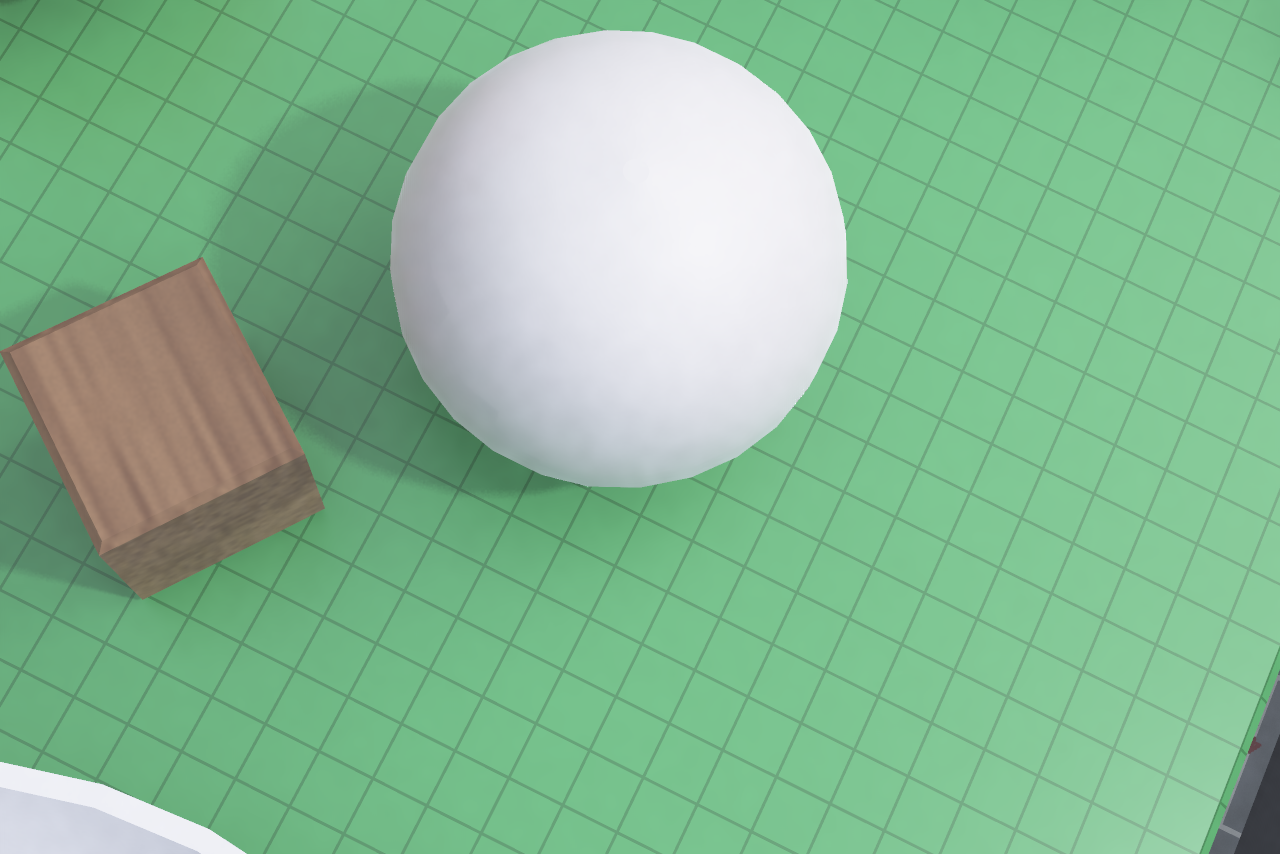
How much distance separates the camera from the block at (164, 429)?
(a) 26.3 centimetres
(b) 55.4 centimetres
a
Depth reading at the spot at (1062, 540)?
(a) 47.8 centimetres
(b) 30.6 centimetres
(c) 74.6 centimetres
b
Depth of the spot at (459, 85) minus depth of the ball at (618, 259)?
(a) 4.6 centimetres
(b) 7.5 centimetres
b
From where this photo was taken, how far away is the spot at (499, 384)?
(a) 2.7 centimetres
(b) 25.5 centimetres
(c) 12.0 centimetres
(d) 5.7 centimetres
b
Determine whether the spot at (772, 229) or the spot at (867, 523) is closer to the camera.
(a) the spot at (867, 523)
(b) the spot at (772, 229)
b
